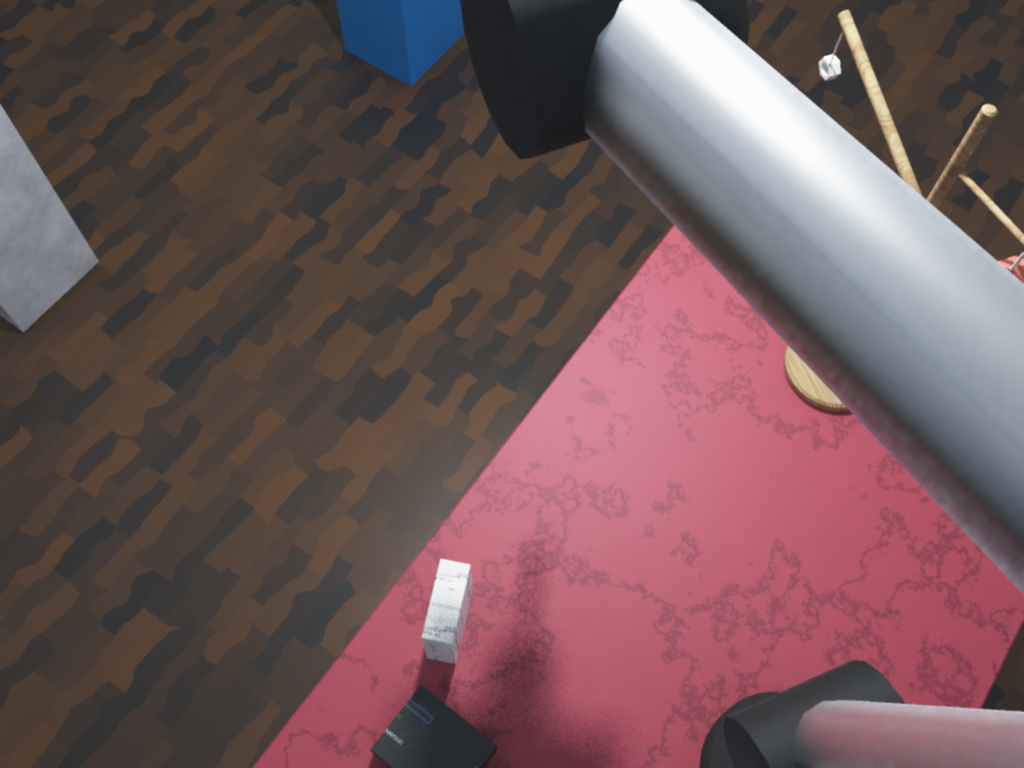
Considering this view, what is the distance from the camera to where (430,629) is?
91.4 centimetres

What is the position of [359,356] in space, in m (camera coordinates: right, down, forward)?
(-0.278, -0.050, 1.879)

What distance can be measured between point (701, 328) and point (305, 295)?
0.992 metres

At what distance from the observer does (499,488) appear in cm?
106.5

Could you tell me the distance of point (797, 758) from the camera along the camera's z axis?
74.4 cm

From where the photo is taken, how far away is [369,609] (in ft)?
5.478

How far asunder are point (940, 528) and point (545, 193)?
46.76 inches

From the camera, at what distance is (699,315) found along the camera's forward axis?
116.0 cm

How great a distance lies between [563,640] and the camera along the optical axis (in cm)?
99.5

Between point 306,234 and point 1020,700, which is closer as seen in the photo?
point 1020,700

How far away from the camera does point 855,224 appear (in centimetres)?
40.3

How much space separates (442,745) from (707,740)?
239 mm

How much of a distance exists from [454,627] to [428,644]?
34mm

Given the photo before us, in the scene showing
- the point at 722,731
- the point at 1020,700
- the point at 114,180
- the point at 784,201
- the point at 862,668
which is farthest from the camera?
the point at 114,180

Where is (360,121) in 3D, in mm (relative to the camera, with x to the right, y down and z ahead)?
(-313, -542, 2127)

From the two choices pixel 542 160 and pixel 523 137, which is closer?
pixel 523 137

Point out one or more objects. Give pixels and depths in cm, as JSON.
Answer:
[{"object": "box", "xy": [447, 611], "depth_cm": 92.1}]

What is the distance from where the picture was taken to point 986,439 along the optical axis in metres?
0.363
